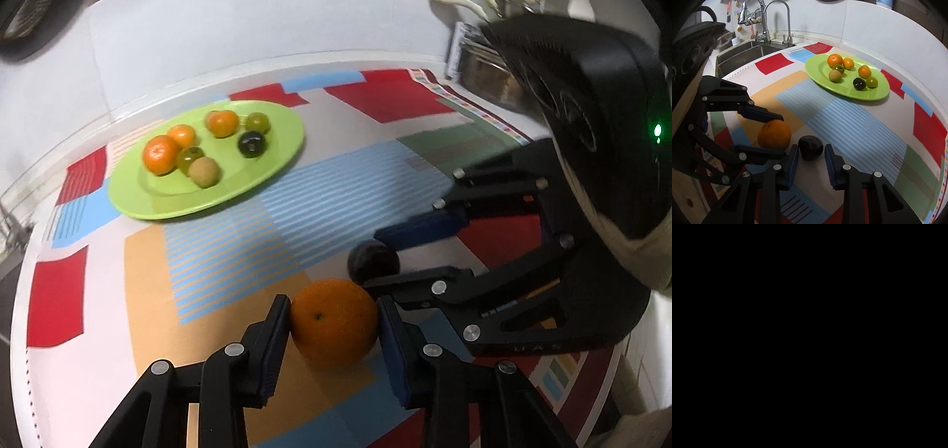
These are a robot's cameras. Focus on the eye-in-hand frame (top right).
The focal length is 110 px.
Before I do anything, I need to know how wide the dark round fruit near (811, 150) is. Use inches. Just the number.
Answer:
1.0
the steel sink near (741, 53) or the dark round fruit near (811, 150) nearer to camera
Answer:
dark round fruit
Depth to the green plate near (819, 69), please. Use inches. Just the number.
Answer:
9.3
